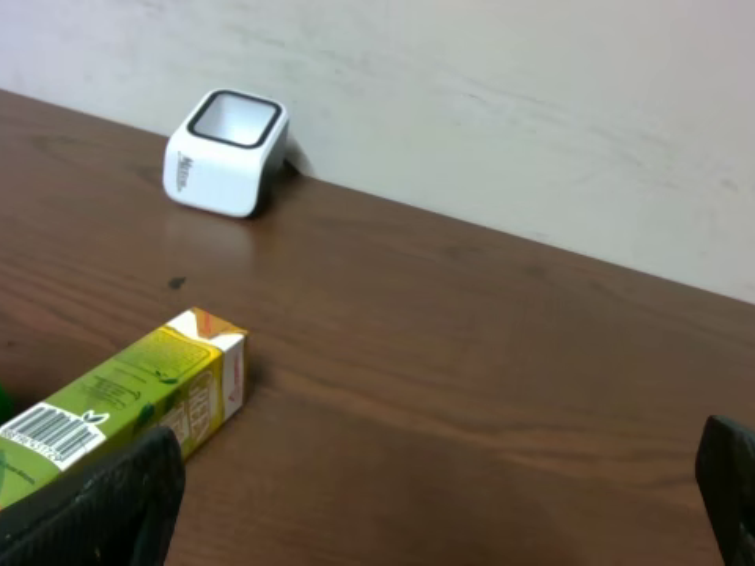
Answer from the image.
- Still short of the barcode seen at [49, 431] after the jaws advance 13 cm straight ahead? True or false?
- False.
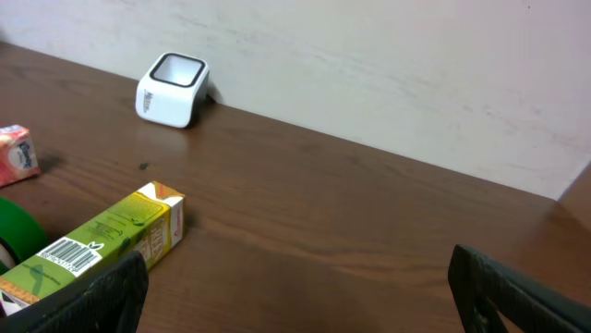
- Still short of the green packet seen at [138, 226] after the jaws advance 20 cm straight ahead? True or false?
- False.
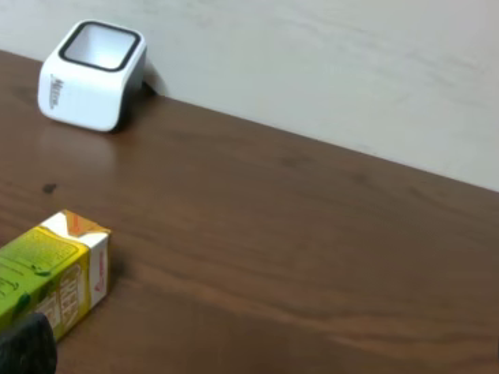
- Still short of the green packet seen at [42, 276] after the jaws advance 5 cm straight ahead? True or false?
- True.
